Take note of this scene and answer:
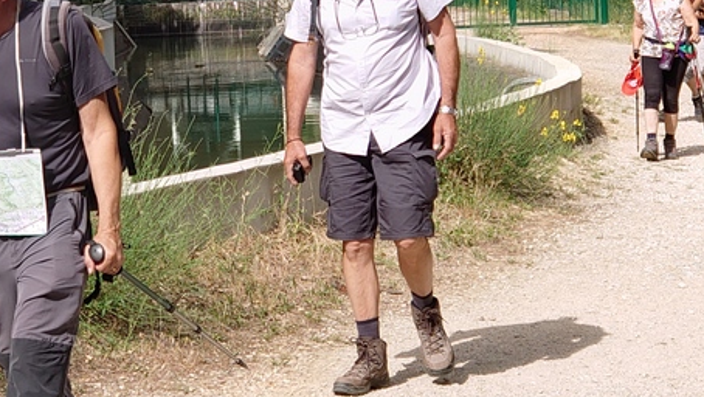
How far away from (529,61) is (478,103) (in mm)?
7009

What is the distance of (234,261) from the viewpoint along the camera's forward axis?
8.60 meters

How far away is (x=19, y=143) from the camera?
490cm

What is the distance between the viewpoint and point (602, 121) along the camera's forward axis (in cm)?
1583

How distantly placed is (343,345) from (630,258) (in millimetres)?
2537

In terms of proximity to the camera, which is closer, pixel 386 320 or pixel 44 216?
pixel 44 216

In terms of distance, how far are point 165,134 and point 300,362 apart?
42.0ft

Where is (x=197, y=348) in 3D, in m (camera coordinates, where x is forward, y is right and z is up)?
(7.63, -0.72, -0.70)

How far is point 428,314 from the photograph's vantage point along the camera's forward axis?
271 inches

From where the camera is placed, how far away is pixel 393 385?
699 cm

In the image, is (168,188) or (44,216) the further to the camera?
(168,188)

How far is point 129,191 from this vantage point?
8.21 meters

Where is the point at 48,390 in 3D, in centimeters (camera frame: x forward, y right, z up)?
(480, -89, -57)

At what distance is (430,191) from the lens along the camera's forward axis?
6.45 meters

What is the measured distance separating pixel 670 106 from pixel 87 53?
935 cm

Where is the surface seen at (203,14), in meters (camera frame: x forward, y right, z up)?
(46.55, -4.21, 5.24)

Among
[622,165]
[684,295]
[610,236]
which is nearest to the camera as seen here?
[684,295]

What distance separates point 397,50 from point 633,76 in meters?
7.59

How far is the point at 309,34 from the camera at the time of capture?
6.57m

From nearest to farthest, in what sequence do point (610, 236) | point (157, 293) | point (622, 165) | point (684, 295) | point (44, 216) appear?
point (44, 216)
point (157, 293)
point (684, 295)
point (610, 236)
point (622, 165)

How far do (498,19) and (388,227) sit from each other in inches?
973

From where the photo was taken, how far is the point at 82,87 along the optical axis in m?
4.90
